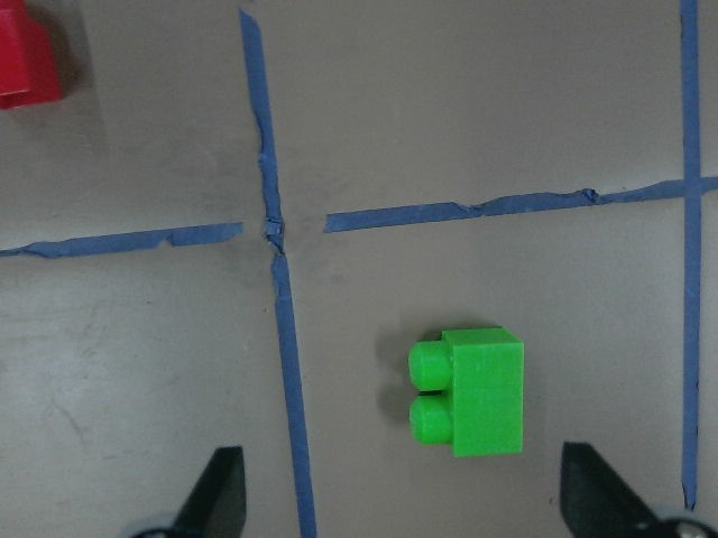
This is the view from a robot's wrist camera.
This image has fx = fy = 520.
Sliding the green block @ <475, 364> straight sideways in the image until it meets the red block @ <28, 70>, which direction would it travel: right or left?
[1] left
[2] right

1

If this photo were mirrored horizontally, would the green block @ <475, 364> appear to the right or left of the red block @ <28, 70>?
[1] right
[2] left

2

